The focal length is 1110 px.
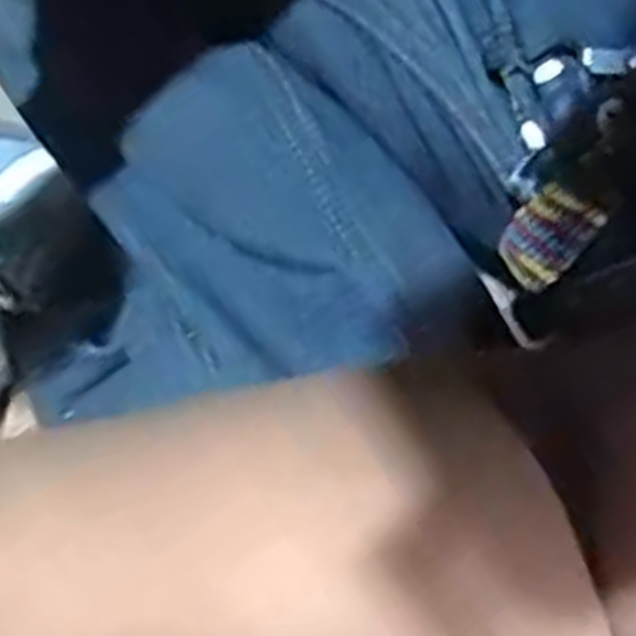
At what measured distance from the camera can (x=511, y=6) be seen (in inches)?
18.19

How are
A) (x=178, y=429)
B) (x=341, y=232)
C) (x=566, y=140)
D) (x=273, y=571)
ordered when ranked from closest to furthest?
1. (x=273, y=571)
2. (x=178, y=429)
3. (x=566, y=140)
4. (x=341, y=232)

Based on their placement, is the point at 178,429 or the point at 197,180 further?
the point at 197,180

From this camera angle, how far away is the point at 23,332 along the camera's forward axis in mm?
636

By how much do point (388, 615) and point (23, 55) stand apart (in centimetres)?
33.7

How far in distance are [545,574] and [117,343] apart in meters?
0.305

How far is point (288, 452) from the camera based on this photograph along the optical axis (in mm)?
249

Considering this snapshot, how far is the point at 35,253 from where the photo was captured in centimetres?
56.6

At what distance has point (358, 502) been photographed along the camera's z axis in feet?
0.775

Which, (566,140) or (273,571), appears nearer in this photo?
(273,571)

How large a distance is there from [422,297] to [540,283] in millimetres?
56

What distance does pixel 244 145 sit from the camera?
47.5 cm

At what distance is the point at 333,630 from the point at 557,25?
0.323m

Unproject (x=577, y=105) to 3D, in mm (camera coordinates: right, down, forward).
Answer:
(100, -82, 427)

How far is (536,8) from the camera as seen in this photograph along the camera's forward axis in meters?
0.465

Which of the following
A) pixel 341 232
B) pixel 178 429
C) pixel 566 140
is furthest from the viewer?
pixel 341 232

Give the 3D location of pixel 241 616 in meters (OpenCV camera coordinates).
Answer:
(-0.015, 0.058, 0.216)

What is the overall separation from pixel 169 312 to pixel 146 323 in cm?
1.3

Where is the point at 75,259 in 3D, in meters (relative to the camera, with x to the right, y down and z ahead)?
(-0.125, -0.030, 0.580)

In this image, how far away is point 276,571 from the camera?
0.222m

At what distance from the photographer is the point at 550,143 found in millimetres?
430

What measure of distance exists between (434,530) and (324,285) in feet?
0.795
